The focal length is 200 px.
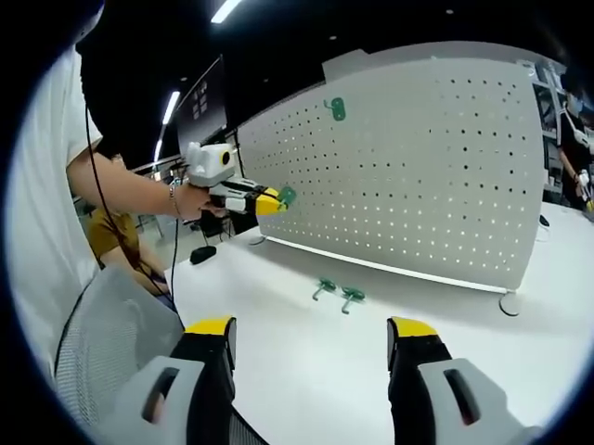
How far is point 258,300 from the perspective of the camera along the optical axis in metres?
0.35

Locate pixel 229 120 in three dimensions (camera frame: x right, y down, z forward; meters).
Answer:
(-0.300, -0.413, 0.627)

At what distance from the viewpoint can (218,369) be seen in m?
0.06

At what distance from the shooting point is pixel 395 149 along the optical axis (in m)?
0.27

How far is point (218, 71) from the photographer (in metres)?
0.55

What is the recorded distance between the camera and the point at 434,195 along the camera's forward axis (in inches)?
10.07

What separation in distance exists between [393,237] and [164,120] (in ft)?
14.46

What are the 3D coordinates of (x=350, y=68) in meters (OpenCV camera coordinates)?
(0.617, -2.356, 2.135)

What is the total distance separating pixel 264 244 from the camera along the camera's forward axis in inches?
23.95

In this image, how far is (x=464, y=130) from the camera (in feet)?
0.60

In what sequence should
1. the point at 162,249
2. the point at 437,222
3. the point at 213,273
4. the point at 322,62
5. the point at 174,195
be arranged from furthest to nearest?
the point at 162,249 → the point at 322,62 → the point at 213,273 → the point at 174,195 → the point at 437,222

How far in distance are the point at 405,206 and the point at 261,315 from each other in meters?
0.31

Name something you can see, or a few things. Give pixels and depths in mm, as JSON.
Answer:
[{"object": "pegboard", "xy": [418, 177], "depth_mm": 265}, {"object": "desk", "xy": [277, 352], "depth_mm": 231}, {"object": "mounted hook", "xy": [335, 108], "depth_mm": 309}, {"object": "green hook", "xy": [287, 195], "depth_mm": 304}]

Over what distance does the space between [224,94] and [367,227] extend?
0.71 m

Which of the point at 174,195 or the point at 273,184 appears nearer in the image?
the point at 174,195

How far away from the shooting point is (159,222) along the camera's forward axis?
3417 millimetres

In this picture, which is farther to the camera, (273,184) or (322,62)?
(322,62)

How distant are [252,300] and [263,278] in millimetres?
76
